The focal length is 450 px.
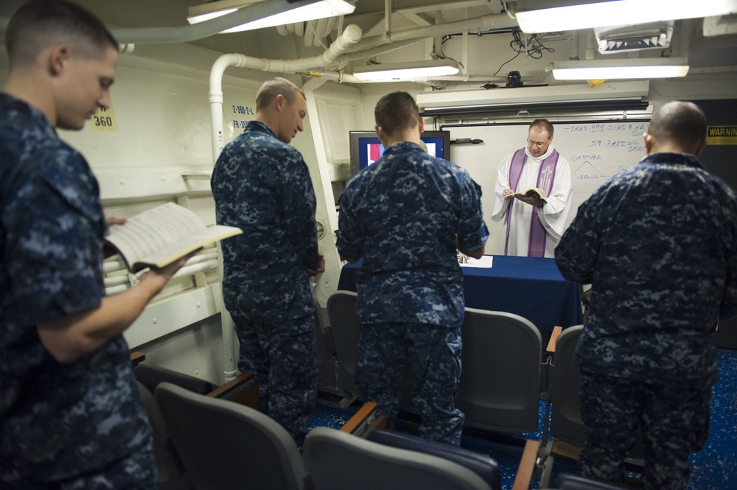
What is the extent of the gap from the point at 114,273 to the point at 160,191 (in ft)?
1.59

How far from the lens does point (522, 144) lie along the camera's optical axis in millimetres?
4172

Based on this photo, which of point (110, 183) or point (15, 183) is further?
point (110, 183)

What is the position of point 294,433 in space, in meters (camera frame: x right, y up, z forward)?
(-0.33, -0.84, 1.98)

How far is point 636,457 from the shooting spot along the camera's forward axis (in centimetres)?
187

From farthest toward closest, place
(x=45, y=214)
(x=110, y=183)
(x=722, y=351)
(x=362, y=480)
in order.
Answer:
(x=722, y=351)
(x=110, y=183)
(x=362, y=480)
(x=45, y=214)

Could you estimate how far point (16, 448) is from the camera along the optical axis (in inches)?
32.2

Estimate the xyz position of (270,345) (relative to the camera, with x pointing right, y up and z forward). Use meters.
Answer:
(-0.42, -0.43, 1.92)

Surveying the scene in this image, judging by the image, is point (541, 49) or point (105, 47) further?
point (541, 49)

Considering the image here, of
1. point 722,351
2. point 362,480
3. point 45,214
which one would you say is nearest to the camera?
point 45,214

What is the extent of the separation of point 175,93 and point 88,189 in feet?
6.79

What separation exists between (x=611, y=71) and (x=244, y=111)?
2.61m

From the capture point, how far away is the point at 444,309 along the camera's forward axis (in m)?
1.71

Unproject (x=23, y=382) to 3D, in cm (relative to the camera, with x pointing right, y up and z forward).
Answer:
(-62, -25, 81)

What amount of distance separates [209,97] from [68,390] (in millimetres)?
2021

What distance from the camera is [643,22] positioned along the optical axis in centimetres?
217

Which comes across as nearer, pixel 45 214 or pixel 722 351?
pixel 45 214

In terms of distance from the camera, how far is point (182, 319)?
8.00 ft

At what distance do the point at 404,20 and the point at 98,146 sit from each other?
3.05 meters

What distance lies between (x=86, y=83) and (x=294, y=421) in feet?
5.20

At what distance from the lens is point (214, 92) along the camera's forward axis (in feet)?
8.09

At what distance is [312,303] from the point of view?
195cm

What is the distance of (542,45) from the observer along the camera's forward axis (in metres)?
4.07
